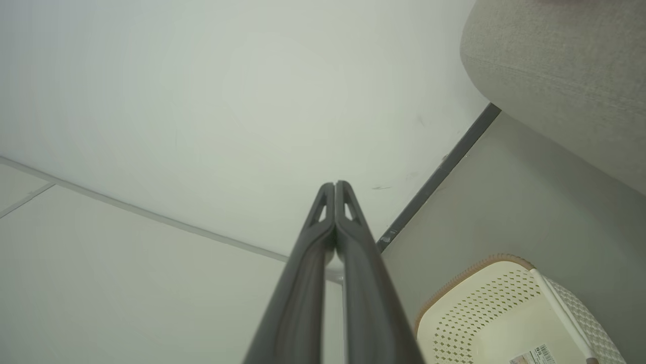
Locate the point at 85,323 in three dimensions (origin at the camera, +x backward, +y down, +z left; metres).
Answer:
(-0.654, 0.392, 0.647)

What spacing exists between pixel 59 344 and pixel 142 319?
0.189 metres

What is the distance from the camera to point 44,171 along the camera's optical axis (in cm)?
90.8

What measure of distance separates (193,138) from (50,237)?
0.559 m

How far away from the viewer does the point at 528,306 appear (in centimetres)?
46.8

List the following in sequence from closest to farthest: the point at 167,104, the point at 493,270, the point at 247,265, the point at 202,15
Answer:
the point at 493,270 < the point at 202,15 < the point at 167,104 < the point at 247,265

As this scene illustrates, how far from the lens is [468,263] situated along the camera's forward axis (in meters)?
0.648

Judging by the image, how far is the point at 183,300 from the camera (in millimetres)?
813

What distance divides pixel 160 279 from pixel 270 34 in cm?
84.5

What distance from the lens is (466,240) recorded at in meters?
0.682

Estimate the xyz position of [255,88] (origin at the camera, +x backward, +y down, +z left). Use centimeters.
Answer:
(-73.0, -26.8, 19.3)

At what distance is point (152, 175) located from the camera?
909mm

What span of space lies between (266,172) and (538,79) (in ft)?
2.503

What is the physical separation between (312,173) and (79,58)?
2.508 feet

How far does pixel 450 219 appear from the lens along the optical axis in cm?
76.5

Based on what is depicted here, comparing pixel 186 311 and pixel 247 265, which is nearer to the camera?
pixel 186 311

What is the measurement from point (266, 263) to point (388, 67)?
2.835ft

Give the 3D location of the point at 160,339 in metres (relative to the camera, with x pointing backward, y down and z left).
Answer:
(-0.703, 0.459, 0.464)

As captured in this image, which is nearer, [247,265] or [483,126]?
[483,126]

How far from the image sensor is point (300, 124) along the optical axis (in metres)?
0.787

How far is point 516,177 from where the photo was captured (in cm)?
60.6

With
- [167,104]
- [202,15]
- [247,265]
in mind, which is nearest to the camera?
[202,15]
